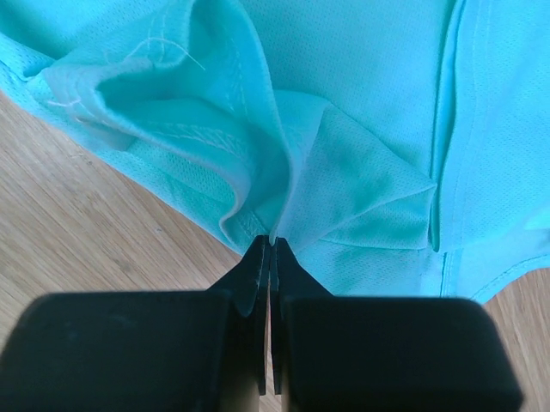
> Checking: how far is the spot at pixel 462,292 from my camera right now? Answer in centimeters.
About 20.7cm.
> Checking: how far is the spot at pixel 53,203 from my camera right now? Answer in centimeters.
About 14.1cm.
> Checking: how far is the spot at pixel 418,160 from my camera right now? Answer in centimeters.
About 16.6cm.
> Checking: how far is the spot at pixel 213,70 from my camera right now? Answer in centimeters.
About 12.7cm.
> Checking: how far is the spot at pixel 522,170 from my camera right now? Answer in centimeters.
About 17.7cm.
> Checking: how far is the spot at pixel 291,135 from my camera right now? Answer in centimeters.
About 13.6cm.
